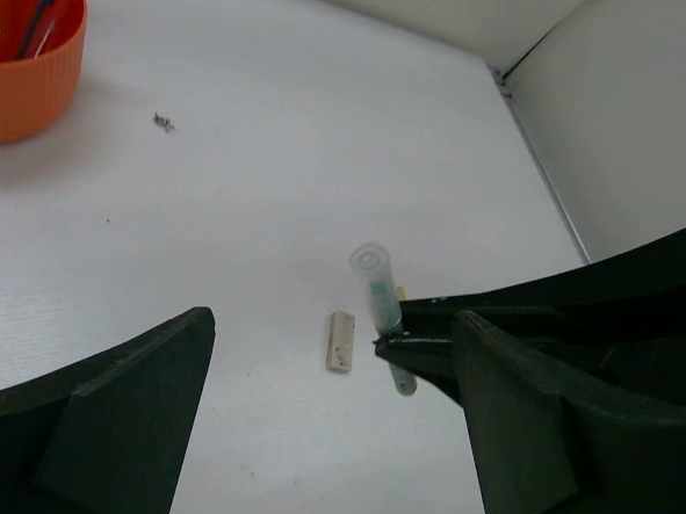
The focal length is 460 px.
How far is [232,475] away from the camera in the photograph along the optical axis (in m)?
0.32

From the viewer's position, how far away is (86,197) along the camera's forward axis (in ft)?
1.16

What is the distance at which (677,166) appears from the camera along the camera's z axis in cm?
70.9

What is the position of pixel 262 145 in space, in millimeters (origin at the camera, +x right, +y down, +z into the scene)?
(-83, -115, 474)

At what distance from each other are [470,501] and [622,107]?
70.0 centimetres

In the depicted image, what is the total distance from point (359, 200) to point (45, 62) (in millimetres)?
311

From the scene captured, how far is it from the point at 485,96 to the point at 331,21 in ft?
1.01

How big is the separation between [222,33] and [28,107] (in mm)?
270

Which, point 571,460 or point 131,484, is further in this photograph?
point 131,484

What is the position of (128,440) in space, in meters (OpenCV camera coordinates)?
(-0.045, 0.038, 0.093)

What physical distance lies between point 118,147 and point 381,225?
0.27 metres

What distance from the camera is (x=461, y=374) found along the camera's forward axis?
13.7cm

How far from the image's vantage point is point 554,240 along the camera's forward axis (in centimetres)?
69.9

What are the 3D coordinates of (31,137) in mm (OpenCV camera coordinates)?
(-242, -93, 353)

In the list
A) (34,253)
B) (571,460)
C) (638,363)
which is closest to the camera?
(571,460)

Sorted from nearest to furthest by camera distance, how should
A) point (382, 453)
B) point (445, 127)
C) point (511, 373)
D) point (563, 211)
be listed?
1. point (511, 373)
2. point (382, 453)
3. point (445, 127)
4. point (563, 211)

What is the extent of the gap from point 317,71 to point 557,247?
1.447 ft

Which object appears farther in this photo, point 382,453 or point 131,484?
point 382,453

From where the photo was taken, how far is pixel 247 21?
0.55 m

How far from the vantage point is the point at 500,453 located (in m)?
0.10

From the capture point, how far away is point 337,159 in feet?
1.71

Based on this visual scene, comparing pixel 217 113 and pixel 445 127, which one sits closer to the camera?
pixel 217 113

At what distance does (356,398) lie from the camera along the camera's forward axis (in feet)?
1.31
